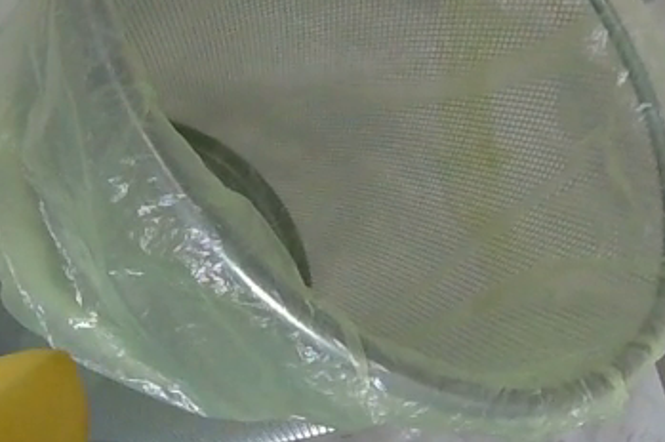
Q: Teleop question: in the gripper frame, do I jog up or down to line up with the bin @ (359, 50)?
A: down
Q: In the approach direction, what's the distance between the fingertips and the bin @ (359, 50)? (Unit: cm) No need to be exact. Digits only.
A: 33
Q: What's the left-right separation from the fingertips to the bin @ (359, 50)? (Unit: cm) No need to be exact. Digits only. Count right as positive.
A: -3
